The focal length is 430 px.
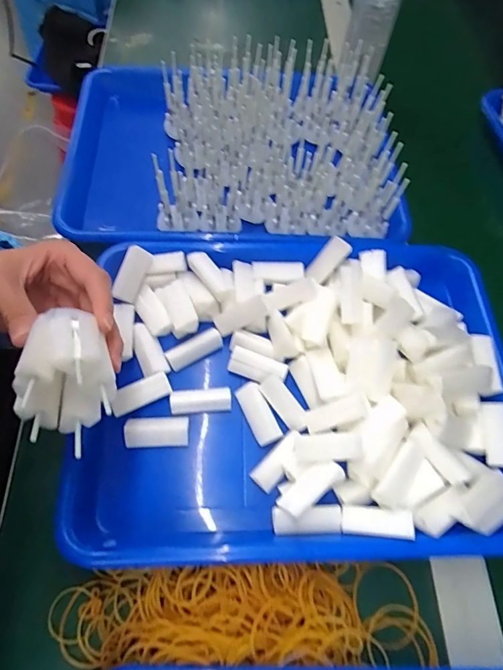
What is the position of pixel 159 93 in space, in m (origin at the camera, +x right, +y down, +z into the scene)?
(-0.104, -0.273, 0.484)

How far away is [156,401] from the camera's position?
0.323 meters

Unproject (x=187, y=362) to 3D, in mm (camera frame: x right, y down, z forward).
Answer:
(-52, 23, 348)

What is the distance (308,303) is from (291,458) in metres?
0.121

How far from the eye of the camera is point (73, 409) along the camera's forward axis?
21.9cm

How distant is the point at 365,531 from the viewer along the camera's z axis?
28.0cm

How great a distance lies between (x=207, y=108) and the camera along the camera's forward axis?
1.441ft

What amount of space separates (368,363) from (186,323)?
142 mm

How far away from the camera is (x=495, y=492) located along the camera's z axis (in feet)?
0.970

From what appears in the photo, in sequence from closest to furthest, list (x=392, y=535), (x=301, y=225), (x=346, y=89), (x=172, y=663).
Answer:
(x=172, y=663) < (x=392, y=535) < (x=301, y=225) < (x=346, y=89)

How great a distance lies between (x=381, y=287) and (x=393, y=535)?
0.180 m

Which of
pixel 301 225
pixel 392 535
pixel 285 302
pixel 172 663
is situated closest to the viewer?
pixel 172 663

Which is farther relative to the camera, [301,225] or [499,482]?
[301,225]

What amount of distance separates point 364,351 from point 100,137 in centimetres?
38.8

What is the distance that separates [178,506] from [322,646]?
0.122m

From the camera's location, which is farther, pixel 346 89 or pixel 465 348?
pixel 346 89

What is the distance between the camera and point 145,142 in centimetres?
50.0

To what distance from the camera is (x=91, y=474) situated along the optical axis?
303mm

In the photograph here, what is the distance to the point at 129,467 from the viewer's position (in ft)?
1.016

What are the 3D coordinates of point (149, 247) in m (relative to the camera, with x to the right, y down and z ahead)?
(-0.089, -0.076, 0.372)

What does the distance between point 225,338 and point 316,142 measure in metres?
0.264

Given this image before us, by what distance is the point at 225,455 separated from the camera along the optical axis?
1.057ft

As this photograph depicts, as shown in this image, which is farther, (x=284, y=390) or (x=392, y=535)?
(x=284, y=390)
